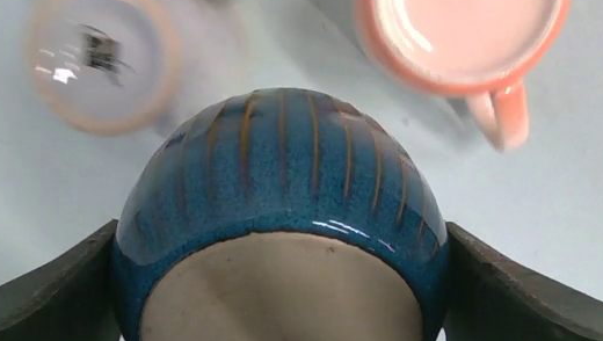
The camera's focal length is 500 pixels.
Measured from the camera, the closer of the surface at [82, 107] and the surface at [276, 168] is the surface at [276, 168].
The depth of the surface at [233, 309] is 4.1 inches.
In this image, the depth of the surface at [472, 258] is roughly 4.5 inches.
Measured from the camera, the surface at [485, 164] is 11.6 inches away.
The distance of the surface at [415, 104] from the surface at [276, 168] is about 8.0 inches.
